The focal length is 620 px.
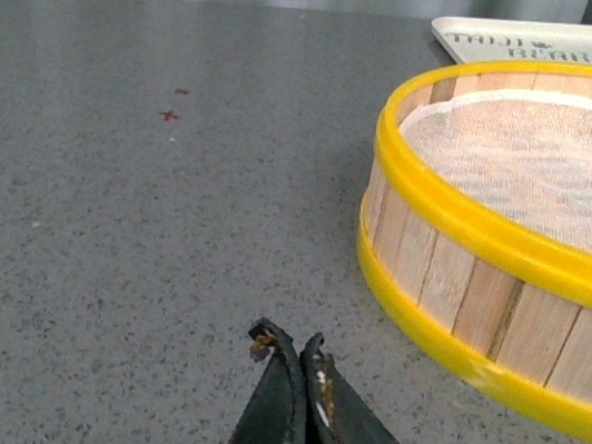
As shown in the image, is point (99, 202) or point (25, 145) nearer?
point (99, 202)

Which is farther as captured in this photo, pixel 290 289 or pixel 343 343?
pixel 290 289

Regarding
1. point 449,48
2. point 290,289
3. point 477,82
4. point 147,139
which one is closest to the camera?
point 290,289

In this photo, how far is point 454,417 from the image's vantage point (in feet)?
0.738

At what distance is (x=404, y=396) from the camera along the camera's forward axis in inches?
9.06

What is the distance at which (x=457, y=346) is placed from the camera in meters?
0.236

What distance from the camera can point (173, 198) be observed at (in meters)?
0.334

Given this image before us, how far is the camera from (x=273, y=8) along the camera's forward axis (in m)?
0.719

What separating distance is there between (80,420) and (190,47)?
1.426 ft

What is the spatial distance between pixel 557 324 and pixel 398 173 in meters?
0.080

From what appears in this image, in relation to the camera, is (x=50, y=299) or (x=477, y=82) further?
(x=477, y=82)

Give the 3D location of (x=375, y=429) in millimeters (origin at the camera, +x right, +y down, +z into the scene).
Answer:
(10, 26, 79)

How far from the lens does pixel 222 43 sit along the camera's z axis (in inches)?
23.13

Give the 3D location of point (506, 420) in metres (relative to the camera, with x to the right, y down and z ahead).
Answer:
(0.075, 0.071, 0.226)

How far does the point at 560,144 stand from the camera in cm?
36.8

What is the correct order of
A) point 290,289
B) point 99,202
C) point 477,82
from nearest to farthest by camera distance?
point 290,289 < point 99,202 < point 477,82

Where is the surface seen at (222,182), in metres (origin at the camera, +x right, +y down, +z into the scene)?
(-0.043, -0.023, 0.355)

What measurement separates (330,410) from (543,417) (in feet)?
0.564

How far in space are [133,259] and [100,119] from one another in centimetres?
16.8

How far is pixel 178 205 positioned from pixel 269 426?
0.854 ft

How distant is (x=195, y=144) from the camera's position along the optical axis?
0.393 meters

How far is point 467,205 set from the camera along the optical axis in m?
0.222

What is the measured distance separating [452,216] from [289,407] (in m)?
0.156
